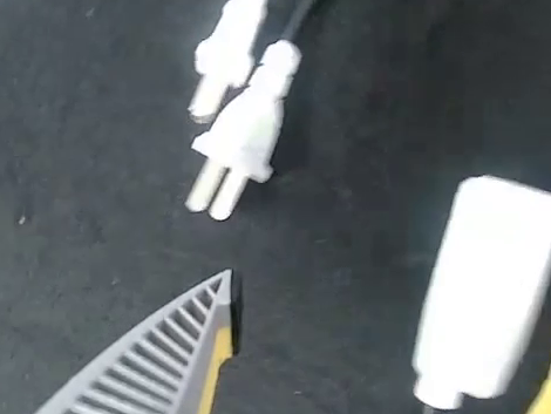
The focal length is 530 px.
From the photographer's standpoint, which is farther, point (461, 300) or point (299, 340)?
point (299, 340)

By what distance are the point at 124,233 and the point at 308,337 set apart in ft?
0.233

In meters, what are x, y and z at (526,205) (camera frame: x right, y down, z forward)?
(0.061, 0.000, 0.131)

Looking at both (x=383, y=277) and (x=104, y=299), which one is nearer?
(x=383, y=277)

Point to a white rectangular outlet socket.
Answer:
(494, 283)

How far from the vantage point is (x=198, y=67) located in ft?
0.585

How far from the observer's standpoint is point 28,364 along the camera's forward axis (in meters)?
0.187

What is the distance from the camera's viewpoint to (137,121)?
0.183 metres

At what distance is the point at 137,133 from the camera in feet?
0.600

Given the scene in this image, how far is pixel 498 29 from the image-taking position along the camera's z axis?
15.7 cm

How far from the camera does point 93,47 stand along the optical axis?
190 millimetres

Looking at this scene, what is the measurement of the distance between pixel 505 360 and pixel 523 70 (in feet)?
0.266

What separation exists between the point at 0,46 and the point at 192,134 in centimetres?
8.7

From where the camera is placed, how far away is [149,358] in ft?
0.321

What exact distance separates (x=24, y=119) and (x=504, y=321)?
17.2 cm

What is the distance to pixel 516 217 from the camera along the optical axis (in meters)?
0.131

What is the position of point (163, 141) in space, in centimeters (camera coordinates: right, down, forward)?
(-3.8, -2.2, 18.0)
